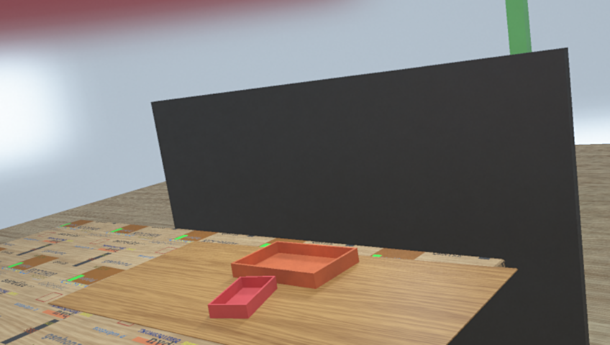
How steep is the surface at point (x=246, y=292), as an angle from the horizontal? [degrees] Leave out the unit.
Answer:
0
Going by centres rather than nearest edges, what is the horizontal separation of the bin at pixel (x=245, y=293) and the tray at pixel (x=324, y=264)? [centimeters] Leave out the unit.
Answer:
11.8
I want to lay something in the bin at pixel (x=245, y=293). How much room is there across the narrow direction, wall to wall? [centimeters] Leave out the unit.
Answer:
4.7
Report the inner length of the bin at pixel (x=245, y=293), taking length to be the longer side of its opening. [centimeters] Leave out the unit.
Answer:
8.8
